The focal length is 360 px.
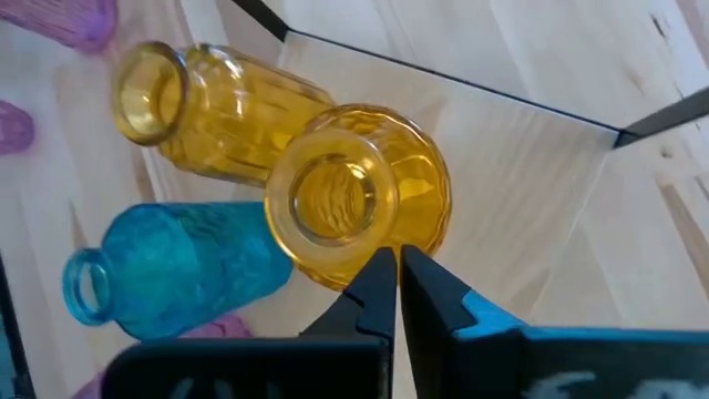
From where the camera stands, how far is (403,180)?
0.412 feet

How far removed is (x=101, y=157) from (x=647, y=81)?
44.0 cm

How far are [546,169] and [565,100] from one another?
6.5 centimetres

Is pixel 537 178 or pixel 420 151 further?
pixel 537 178

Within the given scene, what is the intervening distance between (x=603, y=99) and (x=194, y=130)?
225 mm

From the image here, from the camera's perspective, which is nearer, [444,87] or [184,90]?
[184,90]

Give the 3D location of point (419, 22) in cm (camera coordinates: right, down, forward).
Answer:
(4.0, -12.2, 24.7)

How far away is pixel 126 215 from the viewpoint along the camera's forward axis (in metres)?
0.159

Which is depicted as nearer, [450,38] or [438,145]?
[438,145]

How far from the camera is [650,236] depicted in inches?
8.15

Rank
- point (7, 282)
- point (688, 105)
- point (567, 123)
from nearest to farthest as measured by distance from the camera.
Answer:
point (688, 105) → point (567, 123) → point (7, 282)

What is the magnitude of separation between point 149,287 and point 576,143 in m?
0.209

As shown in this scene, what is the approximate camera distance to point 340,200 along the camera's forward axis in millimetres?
126

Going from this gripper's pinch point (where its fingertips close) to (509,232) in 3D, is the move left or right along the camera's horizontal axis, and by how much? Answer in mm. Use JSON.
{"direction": "right", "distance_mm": 68}

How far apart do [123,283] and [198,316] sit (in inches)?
1.34

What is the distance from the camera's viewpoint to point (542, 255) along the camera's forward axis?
185 millimetres

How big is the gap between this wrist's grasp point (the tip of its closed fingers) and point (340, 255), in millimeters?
21

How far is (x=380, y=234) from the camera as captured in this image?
4.69 inches

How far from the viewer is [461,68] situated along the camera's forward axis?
0.784 feet

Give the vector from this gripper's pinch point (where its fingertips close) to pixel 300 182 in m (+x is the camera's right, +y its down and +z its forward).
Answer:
(-0.031, -0.024, 0.015)

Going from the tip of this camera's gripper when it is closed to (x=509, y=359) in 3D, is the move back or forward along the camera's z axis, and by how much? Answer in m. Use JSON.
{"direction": "back", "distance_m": 0.069}

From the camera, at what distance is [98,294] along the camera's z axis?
0.136 metres

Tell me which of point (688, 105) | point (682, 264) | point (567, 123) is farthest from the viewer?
point (682, 264)

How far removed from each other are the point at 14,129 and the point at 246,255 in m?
0.346

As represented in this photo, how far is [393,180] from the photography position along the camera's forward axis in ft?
0.400

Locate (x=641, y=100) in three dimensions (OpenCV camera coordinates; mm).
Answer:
(164, -58, 207)

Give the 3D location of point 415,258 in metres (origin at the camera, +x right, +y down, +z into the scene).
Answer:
(0.014, 0.015, 0.092)
